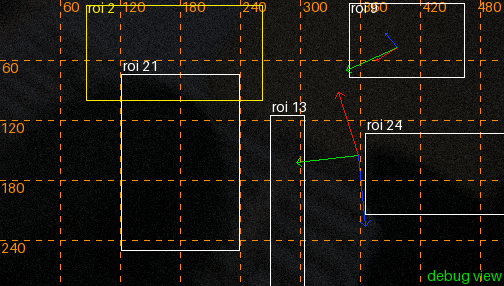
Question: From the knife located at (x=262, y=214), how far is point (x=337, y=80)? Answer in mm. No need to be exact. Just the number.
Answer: 148

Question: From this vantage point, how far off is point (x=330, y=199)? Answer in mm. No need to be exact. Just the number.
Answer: 212

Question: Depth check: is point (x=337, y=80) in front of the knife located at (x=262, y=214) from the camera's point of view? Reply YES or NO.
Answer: NO

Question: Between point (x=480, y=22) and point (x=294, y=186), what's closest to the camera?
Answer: point (x=294, y=186)

